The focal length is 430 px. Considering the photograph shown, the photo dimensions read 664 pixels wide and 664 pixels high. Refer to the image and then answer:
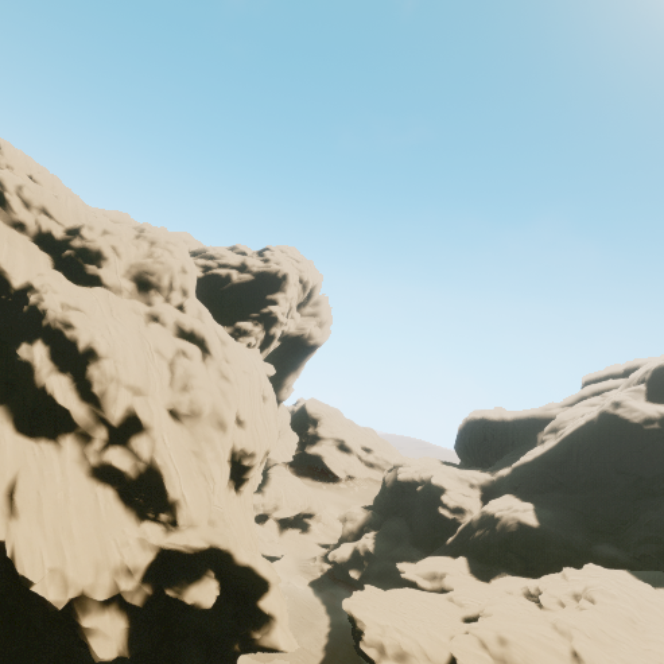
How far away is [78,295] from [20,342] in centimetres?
603

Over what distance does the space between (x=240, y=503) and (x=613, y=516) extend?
4605 cm

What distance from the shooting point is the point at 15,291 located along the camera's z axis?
3233 centimetres

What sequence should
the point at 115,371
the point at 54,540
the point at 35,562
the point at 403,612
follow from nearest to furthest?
the point at 35,562 < the point at 54,540 < the point at 115,371 < the point at 403,612

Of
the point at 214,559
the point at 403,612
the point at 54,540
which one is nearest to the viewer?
the point at 54,540

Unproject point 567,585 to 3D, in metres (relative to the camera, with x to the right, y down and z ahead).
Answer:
(21.06, 22.76, 39.59)

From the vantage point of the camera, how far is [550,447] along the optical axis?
62.9 m

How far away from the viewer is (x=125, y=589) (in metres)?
22.5

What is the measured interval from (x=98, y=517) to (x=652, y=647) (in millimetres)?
38410

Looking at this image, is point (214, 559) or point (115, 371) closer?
point (214, 559)

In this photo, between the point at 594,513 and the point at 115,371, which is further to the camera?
the point at 594,513

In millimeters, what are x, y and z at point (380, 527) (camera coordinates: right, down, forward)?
(7677, 31714, 70460)

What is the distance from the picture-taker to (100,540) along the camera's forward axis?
75.8 ft

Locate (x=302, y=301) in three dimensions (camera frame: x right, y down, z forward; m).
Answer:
(-4.92, -4.93, 68.78)

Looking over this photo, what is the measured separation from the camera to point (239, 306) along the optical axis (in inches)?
2166

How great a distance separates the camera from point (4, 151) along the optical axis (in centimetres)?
4563

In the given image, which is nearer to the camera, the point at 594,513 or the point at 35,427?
the point at 35,427

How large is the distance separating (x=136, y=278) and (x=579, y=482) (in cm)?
6033

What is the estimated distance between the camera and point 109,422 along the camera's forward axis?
28.0 metres

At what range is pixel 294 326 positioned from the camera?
219 ft

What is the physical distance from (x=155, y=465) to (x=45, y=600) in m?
8.69

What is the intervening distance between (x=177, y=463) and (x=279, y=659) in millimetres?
34758

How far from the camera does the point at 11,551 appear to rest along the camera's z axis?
20356 mm
